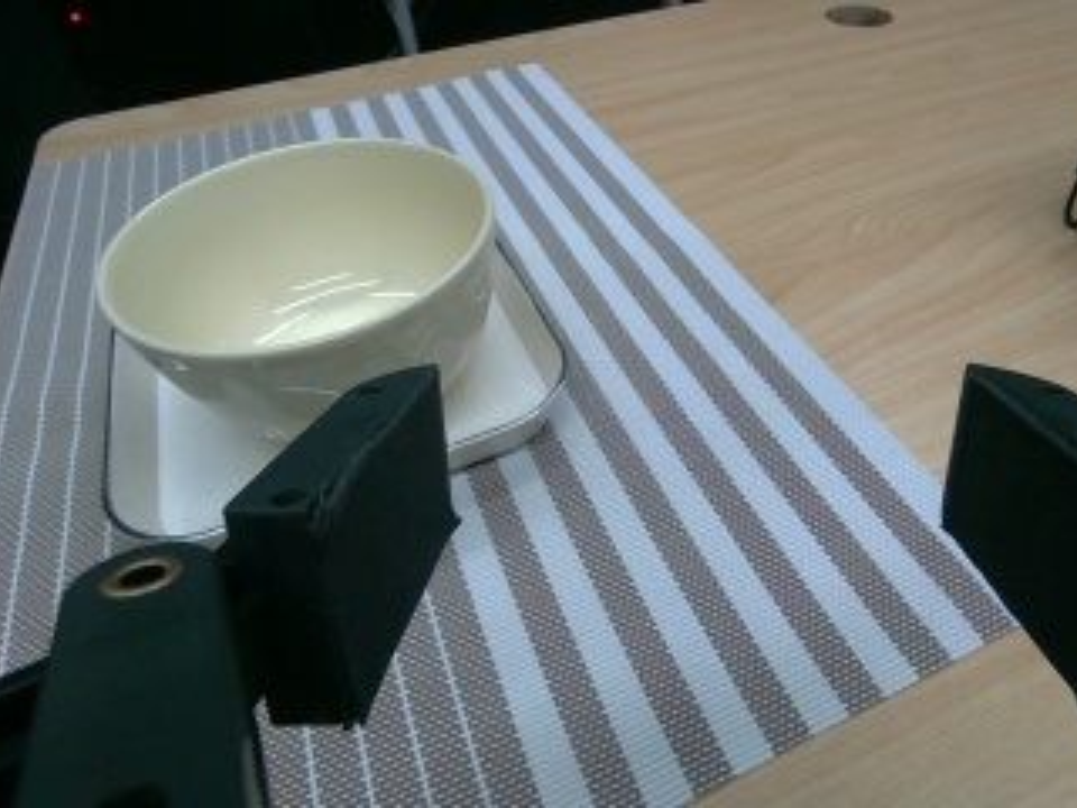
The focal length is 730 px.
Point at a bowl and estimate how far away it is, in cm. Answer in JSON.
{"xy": [297, 281], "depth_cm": 28.2}
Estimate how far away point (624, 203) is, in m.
0.365
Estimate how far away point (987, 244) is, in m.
0.333
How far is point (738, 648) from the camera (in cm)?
20.2
